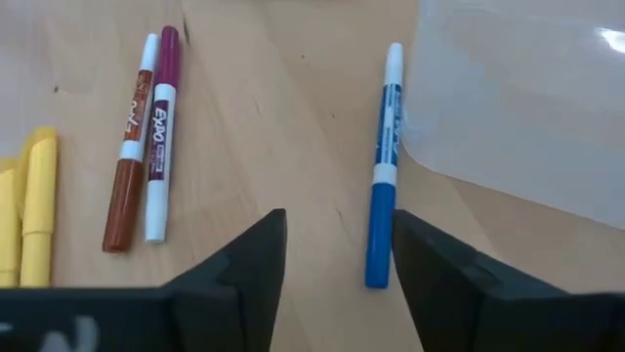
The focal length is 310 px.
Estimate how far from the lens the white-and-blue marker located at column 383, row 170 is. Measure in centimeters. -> about 15.8 cm
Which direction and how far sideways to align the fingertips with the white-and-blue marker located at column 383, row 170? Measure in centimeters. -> right 2.5 cm
